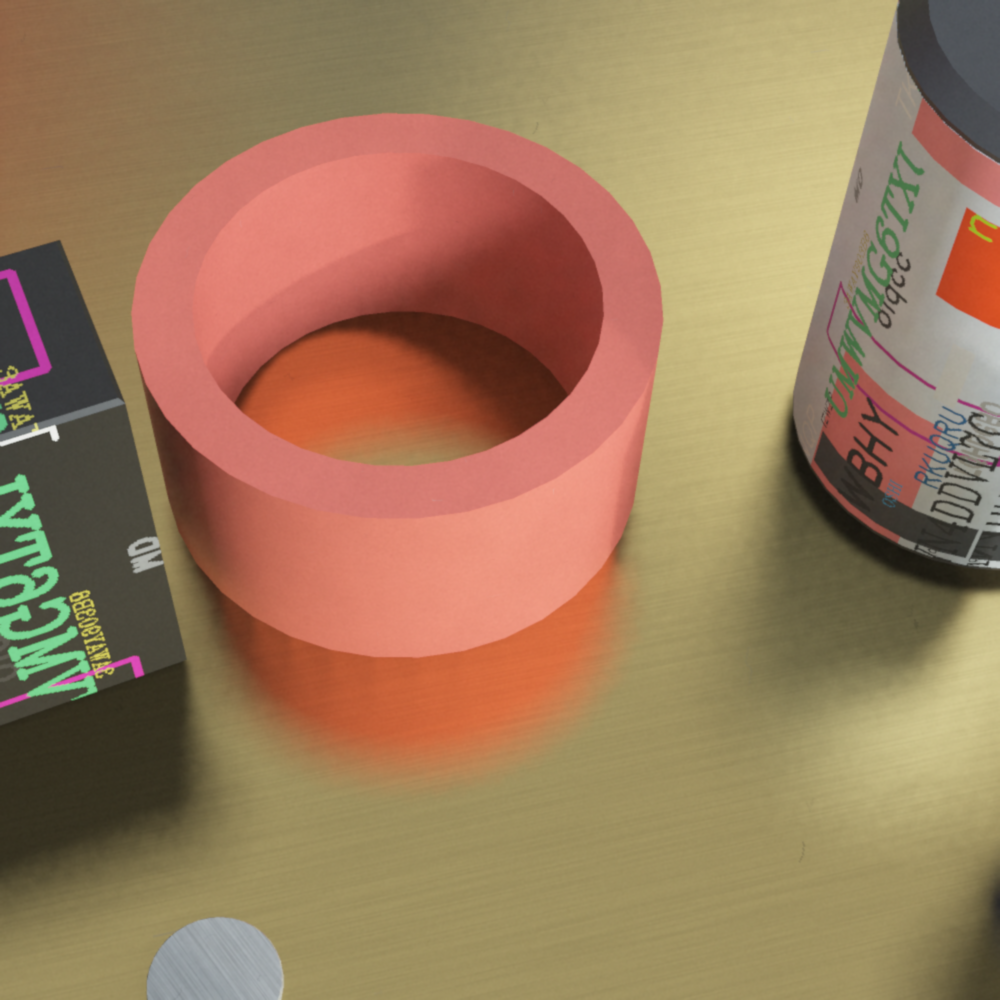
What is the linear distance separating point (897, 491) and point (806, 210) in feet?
0.312

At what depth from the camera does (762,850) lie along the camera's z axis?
317mm

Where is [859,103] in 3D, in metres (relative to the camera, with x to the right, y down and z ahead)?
(0.088, -0.097, 0.427)

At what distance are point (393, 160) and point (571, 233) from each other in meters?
0.040

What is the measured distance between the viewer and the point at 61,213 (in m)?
0.399

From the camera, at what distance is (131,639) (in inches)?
12.63

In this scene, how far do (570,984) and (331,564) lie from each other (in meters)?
0.084

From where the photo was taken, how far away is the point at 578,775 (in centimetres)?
32.4

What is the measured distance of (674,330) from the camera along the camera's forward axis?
0.385 m

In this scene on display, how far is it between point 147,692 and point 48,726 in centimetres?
1.9

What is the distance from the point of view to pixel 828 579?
0.350m

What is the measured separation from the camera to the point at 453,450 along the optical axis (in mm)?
365

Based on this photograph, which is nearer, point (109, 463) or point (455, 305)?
point (109, 463)

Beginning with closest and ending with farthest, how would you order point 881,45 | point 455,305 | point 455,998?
1. point 455,998
2. point 455,305
3. point 881,45

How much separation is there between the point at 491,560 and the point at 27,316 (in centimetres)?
9.1

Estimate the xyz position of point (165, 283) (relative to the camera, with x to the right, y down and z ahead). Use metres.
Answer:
(-0.062, -0.040, 0.325)

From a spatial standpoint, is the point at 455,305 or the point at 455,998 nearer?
the point at 455,998

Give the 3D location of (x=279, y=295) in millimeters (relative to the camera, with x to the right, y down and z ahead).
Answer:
(-46, -43, 365)

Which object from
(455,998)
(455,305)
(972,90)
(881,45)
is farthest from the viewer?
(881,45)

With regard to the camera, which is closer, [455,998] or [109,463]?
[109,463]

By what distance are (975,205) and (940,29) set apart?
0.029 meters

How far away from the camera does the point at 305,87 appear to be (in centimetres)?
42.5

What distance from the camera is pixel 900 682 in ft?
1.106
